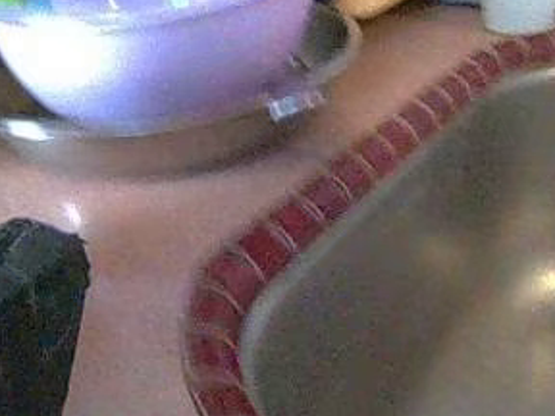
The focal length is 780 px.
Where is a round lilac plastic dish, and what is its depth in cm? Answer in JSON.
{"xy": [166, 31], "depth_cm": 27.7}
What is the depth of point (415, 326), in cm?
36.0
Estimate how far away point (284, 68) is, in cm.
32.2
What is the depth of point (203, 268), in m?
0.246
